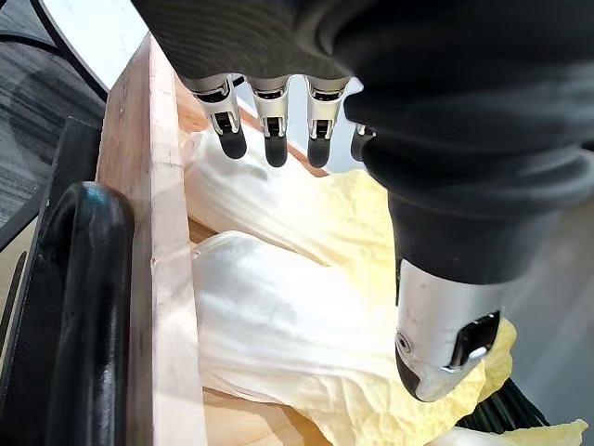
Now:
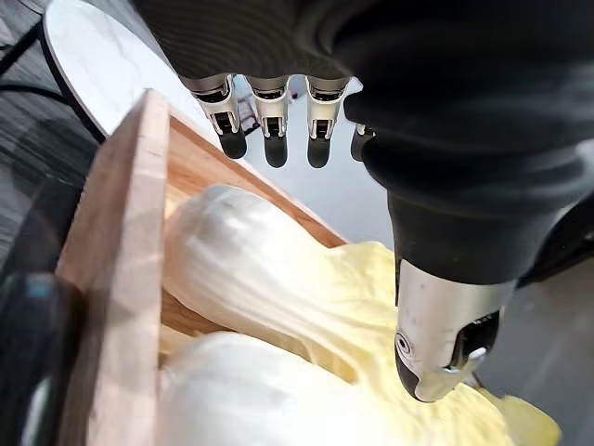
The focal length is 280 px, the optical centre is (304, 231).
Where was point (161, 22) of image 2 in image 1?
on the gripper
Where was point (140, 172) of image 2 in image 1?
[155, 106]
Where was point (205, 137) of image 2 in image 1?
hidden
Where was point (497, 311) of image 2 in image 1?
on the gripper
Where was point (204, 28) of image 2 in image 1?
on the gripper
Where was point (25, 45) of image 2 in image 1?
out of view
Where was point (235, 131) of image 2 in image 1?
on the gripper
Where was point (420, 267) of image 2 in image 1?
on the gripper
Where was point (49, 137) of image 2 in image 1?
[41, 90]
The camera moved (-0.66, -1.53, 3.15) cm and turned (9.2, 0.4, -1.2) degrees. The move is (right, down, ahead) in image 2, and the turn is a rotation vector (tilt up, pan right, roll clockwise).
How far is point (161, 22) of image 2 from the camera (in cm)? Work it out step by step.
In image 1: it moves with the camera, so can't triangulate
Depth by eye ≈ 6.7 cm
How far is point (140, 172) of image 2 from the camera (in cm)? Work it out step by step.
In image 1: (155, 106)
Lens distortion: small
Without the rotation = (155, 106) rotated by (-9.2, -0.4, 1.2) degrees = (163, 154)
Disparity in x = 163 − 140 = 23 px
Pixels from centre = 163 − 304 = -141 px
Depth = (focal length × move right − pixels from centre × move ahead) ÷ disparity = (280 × (-0.66) − (-141) × 3.15) ÷ 23 = (-184.8 − (-444.15)) ÷ 23 = 259.35 ÷ 23 = 11.3 cm
